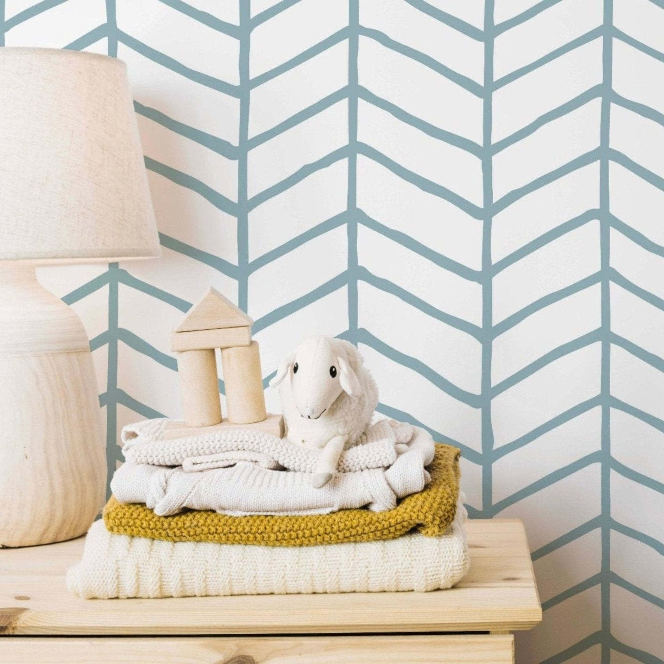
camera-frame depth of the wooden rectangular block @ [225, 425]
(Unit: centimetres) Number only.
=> 108.0
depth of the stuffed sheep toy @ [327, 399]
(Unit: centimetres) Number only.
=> 103.6
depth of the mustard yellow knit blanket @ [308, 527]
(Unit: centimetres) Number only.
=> 99.7
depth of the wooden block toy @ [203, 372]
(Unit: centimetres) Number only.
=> 108.1
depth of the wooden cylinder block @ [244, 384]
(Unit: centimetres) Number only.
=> 107.6
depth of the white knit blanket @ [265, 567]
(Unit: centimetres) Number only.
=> 100.2
